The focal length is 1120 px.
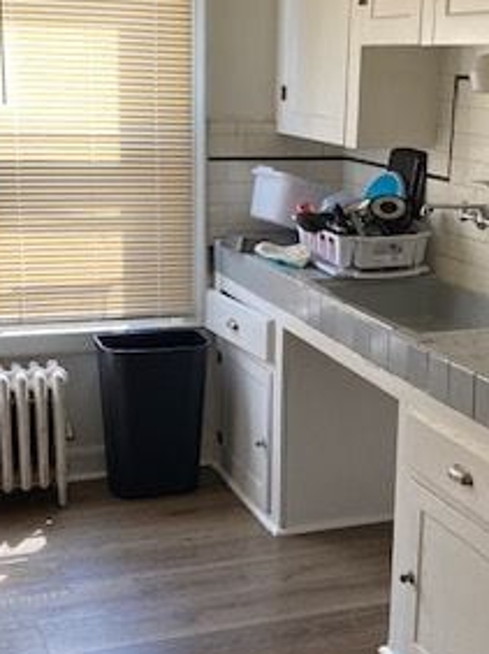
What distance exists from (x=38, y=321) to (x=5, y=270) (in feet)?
0.74

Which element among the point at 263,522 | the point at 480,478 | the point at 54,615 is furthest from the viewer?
the point at 263,522

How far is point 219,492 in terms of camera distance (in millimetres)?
4228

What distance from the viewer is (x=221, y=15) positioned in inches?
164

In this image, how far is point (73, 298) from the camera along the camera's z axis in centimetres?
423

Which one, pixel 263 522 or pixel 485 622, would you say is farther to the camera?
pixel 263 522

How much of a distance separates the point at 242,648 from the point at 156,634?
0.26 meters

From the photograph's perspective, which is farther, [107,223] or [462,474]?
[107,223]

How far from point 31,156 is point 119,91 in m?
0.40

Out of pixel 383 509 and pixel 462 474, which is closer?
pixel 462 474

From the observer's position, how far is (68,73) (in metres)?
4.06

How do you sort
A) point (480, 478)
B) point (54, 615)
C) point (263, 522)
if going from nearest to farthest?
point (480, 478) → point (54, 615) → point (263, 522)

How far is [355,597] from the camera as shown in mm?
3407

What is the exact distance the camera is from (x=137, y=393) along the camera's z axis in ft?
13.2

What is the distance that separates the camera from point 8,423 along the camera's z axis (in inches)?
156

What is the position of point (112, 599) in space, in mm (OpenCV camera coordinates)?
(-401, 828, 3382)

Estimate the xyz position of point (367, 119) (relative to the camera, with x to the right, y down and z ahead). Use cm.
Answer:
(39, -66, 363)

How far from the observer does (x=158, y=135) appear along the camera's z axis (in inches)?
166

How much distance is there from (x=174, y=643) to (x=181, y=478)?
1.12 metres

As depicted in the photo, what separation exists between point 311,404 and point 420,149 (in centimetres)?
93

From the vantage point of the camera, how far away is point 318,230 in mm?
3740

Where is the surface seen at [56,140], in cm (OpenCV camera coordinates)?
(-67, -67, 409)

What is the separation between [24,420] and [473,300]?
162 cm
